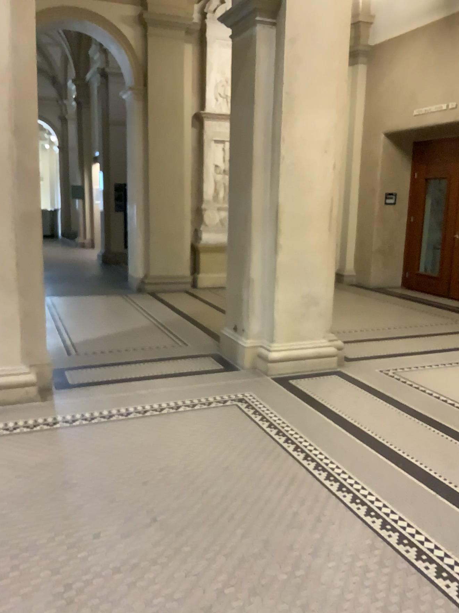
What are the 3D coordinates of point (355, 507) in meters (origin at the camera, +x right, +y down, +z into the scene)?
(0.63, 1.01, 2.82)

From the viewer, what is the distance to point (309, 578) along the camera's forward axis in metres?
2.31

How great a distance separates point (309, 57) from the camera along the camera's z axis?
4.74 meters

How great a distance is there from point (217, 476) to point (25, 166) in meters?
2.53

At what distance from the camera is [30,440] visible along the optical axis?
3550 mm

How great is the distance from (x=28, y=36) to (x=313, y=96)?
2.33 metres

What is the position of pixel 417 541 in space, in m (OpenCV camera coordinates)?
(0.86, 1.07, 2.56)

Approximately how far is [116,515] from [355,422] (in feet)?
6.09

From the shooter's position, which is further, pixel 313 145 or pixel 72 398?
pixel 313 145

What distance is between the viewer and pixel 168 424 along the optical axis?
12.6 ft

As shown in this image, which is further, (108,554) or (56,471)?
(56,471)

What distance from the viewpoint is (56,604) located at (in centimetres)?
215

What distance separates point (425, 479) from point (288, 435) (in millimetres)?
915

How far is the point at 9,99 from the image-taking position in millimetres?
3881

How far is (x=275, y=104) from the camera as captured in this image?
15.3ft

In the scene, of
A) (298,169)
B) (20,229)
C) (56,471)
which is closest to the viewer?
(56,471)

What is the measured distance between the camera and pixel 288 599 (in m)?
2.19

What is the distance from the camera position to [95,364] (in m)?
4.91

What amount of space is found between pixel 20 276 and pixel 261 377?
6.96ft

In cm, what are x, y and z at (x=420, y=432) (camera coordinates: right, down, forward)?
(128, 84, 374)

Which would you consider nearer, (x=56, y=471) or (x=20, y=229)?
(x=56, y=471)

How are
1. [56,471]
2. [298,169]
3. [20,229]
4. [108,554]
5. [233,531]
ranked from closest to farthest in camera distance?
[108,554] < [233,531] < [56,471] < [20,229] < [298,169]

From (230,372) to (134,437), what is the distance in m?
1.48
